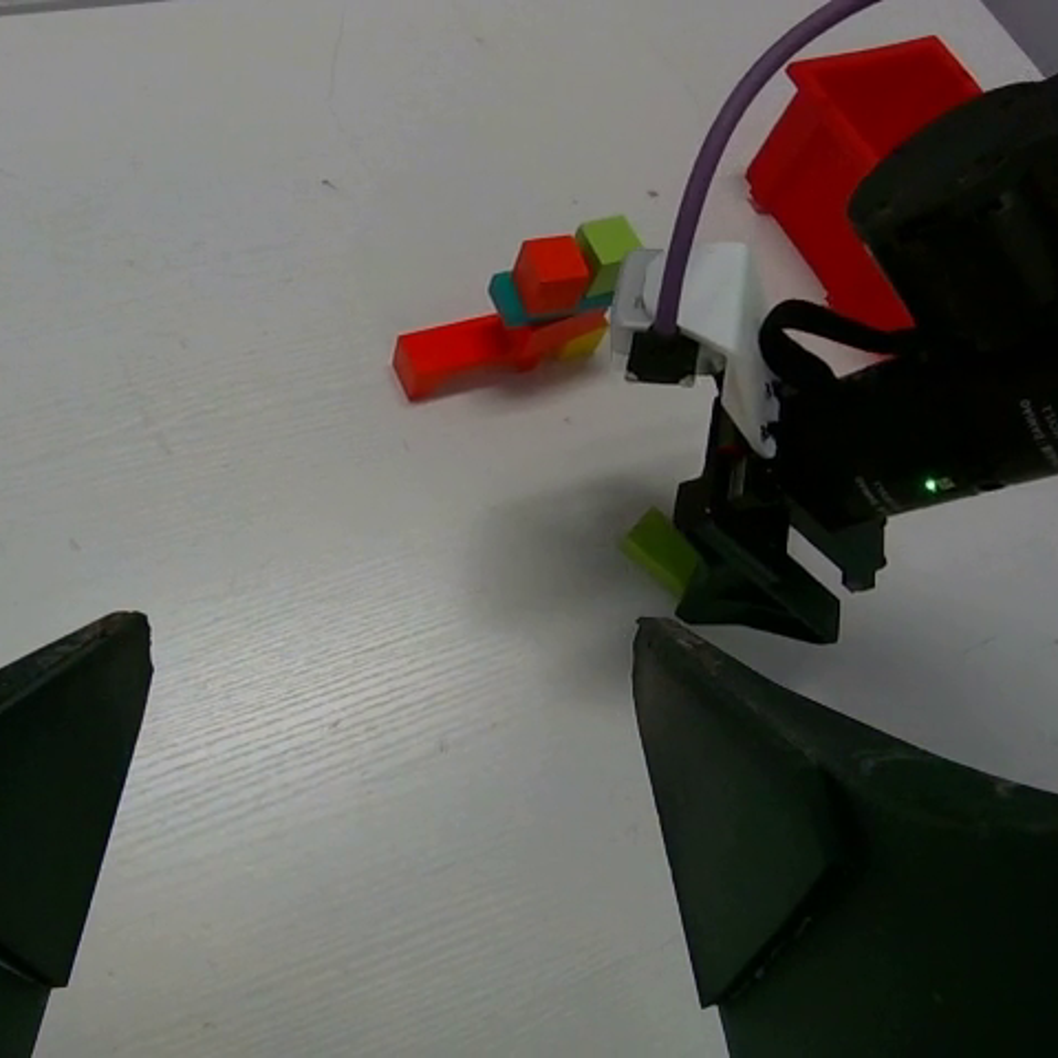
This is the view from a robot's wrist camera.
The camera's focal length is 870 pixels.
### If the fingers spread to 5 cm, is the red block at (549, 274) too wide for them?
no

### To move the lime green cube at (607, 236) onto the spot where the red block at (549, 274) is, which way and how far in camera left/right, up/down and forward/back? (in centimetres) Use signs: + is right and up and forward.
-2.9, -2.2, -1.4

